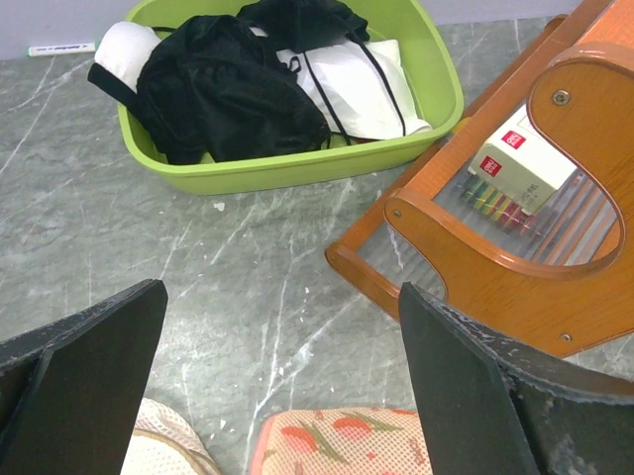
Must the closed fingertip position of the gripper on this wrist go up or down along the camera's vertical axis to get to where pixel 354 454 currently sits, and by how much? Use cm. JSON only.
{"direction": "down", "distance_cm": 15.4}

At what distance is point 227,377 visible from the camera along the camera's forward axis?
38.3cm

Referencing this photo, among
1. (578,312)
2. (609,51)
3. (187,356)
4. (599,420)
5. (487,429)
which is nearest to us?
(599,420)

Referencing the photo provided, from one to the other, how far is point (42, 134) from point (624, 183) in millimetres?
567

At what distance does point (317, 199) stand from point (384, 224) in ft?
0.257

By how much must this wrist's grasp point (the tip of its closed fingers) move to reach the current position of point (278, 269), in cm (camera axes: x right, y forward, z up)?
(-2.7, 28.5, -1.4)

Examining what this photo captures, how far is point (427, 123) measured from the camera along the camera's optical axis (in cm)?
48.3

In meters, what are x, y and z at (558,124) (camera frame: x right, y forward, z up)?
(0.095, 0.172, 0.045)

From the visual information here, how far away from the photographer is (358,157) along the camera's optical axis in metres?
0.433

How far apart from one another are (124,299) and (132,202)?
0.381 m

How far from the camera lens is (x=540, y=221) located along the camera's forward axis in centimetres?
43.7

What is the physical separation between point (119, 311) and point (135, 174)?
0.410m

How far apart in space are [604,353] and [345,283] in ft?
0.836

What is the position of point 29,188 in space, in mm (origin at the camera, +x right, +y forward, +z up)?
(-323, 462, 55)

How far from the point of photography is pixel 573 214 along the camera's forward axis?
434 mm

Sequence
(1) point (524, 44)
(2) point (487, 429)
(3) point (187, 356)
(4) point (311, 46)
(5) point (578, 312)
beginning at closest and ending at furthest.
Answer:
1. (2) point (487, 429)
2. (5) point (578, 312)
3. (3) point (187, 356)
4. (4) point (311, 46)
5. (1) point (524, 44)

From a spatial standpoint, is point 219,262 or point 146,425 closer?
point 146,425

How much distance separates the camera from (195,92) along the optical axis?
407 millimetres

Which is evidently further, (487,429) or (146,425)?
(146,425)

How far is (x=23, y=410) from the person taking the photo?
0.232ft

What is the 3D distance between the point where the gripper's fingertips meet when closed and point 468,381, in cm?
7.4

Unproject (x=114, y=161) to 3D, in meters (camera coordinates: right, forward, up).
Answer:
(-0.235, 0.484, 0.088)

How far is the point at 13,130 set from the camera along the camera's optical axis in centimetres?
49.9

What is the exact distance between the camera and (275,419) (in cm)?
36.7

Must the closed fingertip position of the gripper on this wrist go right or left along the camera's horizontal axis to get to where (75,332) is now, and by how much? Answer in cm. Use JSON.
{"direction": "left", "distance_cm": 4.1}

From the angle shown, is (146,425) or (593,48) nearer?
(593,48)

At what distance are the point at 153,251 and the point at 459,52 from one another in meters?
0.485
